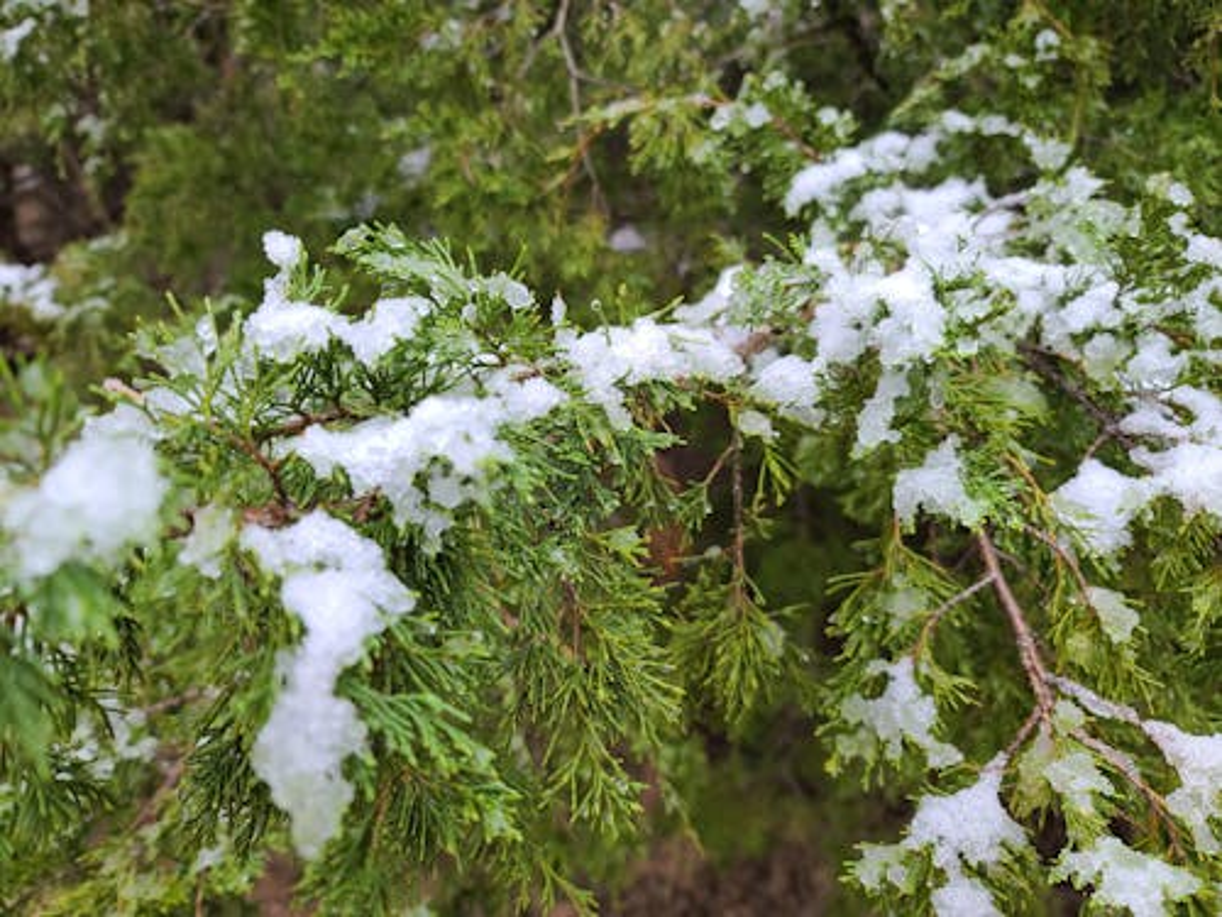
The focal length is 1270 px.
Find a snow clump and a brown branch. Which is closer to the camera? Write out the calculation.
Snow clump: pixel (314, 668), depth ≈ 30.0 cm
Brown branch: pixel (1020, 629), depth ≈ 44.8 cm
Depths: 30.0 < 44.8
Answer: snow clump
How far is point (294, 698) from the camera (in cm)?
29.8
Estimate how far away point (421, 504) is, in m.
0.339
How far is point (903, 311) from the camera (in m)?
0.422
